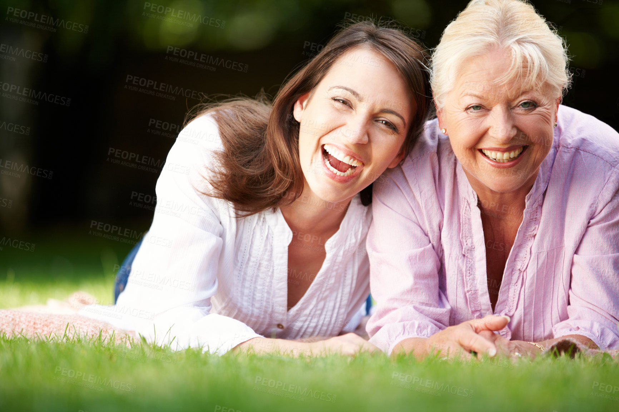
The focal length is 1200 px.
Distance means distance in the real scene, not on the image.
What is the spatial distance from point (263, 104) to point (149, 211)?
11391 mm

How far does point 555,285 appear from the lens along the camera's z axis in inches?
234

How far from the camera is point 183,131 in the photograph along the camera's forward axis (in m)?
6.70

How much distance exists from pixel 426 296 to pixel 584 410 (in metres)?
2.45

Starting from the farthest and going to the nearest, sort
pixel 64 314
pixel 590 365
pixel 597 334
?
1. pixel 64 314
2. pixel 597 334
3. pixel 590 365

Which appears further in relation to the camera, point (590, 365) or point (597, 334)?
point (597, 334)

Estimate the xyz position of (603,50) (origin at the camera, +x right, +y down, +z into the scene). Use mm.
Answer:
(3158, -1674, 12891)

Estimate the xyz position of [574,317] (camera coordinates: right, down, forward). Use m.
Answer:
(1.25, 0.53, 5.65)

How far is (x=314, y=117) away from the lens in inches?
236

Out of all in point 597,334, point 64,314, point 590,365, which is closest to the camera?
point 590,365

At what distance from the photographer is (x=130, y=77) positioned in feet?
59.1

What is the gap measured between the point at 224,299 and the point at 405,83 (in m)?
1.66

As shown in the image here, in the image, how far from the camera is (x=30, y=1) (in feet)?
48.5

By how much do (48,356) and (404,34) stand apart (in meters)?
2.91

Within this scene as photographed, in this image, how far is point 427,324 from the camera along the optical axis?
5664 millimetres

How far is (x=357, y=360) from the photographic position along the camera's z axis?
450 cm

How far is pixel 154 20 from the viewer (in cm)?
1566

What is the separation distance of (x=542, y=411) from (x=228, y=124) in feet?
12.3

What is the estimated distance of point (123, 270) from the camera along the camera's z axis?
26.7 ft

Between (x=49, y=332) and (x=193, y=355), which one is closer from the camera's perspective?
(x=193, y=355)

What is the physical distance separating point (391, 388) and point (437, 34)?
1018 cm

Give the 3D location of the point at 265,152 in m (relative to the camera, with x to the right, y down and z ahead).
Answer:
(-0.24, -0.29, 6.57)

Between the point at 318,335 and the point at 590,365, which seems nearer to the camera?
the point at 590,365
